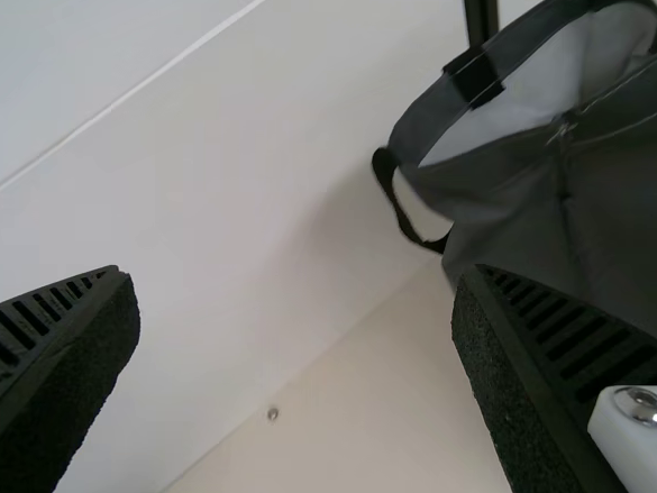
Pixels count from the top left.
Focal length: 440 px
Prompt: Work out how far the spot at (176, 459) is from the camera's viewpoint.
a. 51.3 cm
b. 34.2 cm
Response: a. 51.3 cm

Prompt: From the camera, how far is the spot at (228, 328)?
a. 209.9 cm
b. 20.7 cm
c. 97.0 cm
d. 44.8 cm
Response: d. 44.8 cm

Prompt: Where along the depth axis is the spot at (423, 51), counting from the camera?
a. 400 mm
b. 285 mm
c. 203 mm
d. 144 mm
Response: a. 400 mm

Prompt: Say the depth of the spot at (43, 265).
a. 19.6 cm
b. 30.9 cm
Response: b. 30.9 cm

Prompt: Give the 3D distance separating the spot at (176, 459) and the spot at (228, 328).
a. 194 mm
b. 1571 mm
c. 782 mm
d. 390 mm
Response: a. 194 mm

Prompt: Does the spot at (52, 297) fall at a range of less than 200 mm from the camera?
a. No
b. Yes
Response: b. Yes

